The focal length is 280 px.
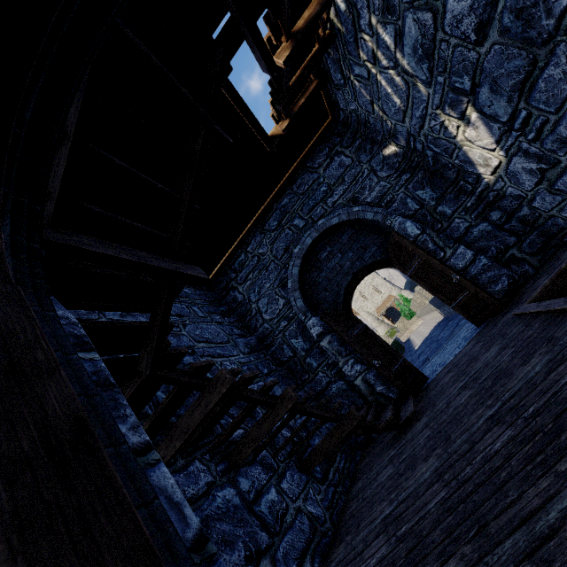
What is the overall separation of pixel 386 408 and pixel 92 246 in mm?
5812

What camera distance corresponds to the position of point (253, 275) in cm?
802

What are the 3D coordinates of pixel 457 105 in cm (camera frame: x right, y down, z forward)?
(275, -281, 448)

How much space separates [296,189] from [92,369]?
720cm

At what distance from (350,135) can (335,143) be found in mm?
424

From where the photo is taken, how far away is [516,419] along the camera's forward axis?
234 centimetres

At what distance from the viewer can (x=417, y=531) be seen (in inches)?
90.9

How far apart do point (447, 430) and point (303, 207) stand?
19.5ft

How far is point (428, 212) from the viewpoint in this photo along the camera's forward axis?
648cm

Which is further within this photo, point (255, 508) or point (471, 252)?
point (471, 252)

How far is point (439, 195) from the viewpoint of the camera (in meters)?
6.43

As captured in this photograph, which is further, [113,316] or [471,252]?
[471,252]

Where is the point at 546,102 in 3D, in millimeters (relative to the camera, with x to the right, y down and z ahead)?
(3232, -2229, 3488)

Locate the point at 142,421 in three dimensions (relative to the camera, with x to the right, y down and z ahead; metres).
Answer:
(-1.68, 1.64, 3.37)

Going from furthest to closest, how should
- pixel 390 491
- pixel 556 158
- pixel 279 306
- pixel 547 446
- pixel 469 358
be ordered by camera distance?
pixel 279 306
pixel 469 358
pixel 556 158
pixel 390 491
pixel 547 446

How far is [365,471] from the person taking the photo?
4887 millimetres

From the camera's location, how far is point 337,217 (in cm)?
720

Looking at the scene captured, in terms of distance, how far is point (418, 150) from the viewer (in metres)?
6.29

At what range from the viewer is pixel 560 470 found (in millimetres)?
1611

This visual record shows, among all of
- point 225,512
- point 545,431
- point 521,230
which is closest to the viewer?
point 545,431

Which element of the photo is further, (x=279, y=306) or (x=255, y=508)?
(x=279, y=306)

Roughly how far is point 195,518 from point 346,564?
8.77 ft

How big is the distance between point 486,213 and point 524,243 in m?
0.91
